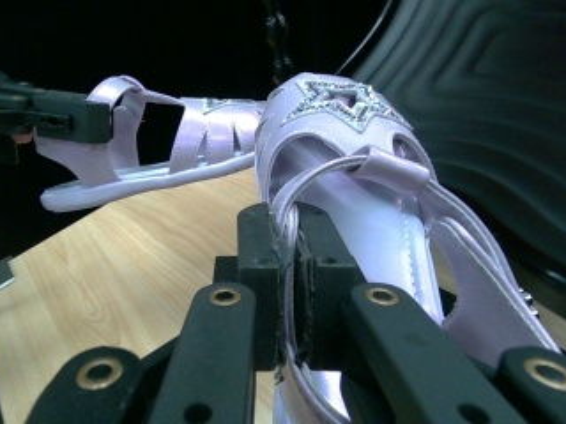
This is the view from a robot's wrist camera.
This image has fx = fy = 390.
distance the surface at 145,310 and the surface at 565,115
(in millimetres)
Approximately 347 millimetres
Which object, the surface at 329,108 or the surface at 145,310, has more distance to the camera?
The surface at 145,310
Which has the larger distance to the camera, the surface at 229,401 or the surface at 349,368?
The surface at 349,368
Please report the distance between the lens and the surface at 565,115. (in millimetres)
Approximately 244 millimetres
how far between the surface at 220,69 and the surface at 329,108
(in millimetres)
Approximately 1179 millimetres
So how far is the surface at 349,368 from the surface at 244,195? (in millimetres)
Approximately 396 millimetres
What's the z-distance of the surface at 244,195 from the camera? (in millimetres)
Approximately 463 millimetres
